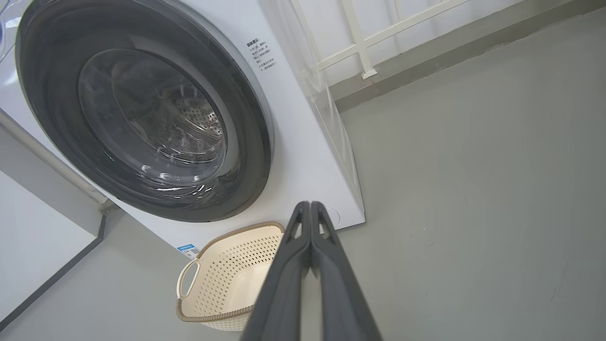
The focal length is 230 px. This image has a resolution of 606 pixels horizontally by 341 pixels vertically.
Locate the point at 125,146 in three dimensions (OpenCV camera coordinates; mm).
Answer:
(-401, -56, 513)

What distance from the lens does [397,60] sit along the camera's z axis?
1.150 meters

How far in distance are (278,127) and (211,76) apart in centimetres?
14.6

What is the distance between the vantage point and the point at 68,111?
1.403 feet

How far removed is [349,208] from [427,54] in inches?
36.26

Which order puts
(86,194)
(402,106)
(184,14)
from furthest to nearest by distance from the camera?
(86,194) > (402,106) > (184,14)

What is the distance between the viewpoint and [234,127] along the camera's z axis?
15.65 inches

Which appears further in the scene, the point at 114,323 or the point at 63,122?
the point at 114,323

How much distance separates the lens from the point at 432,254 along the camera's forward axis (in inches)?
18.16

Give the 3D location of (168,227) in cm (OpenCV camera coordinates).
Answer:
(-37.6, 15.7, 64.0)

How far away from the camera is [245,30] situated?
1.143ft

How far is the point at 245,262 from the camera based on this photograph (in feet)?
2.170

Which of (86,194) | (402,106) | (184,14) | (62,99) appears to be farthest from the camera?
(86,194)

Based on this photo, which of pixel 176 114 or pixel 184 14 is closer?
pixel 184 14

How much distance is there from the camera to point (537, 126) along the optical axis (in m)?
0.563

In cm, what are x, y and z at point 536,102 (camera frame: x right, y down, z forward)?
(65.4, -19.5, 62.6)

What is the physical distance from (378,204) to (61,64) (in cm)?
71.0

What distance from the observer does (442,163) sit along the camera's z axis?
62.6 cm

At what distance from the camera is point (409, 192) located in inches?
23.85

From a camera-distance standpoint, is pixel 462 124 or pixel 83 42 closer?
pixel 83 42

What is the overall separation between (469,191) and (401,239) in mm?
194

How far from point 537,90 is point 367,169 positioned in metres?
0.545

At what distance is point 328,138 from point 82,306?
49.93 inches
